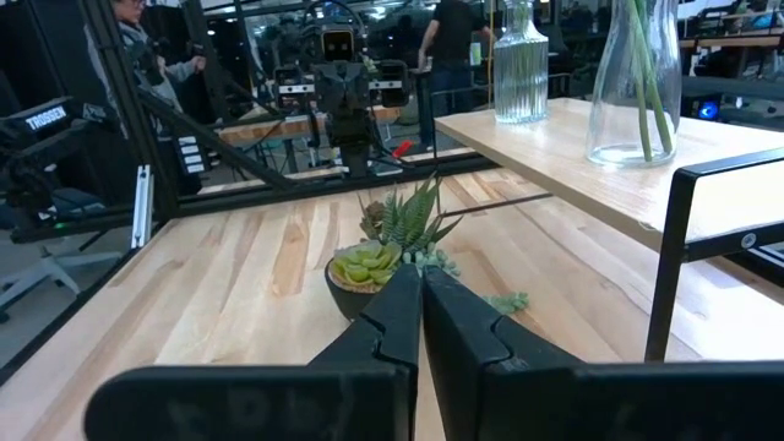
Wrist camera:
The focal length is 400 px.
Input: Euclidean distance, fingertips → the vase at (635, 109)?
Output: 23.9 centimeters.
